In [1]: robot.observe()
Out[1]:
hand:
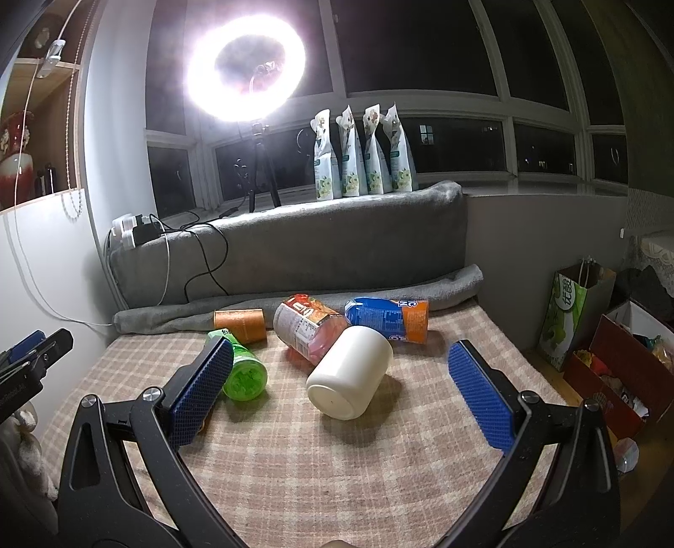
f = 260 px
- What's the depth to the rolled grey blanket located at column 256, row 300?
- about 47.2 cm
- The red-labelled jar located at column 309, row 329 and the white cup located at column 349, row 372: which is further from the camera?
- the red-labelled jar
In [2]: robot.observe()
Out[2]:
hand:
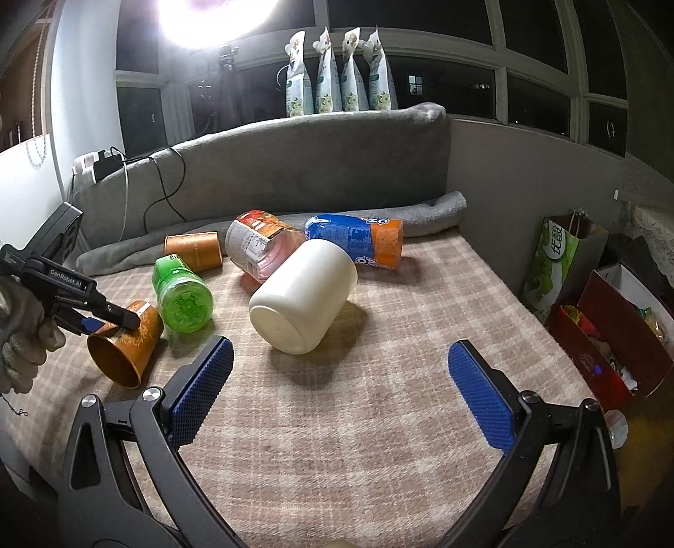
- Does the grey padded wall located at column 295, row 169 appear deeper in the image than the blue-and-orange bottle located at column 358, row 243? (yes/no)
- yes
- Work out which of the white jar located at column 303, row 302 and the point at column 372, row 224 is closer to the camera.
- the white jar located at column 303, row 302
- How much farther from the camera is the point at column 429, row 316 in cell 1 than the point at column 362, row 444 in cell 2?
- 27.5 cm
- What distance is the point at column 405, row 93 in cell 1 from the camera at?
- about 102.3 cm
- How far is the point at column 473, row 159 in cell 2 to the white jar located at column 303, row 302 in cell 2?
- about 40.0 cm
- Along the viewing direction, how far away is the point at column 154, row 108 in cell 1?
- about 70.4 cm
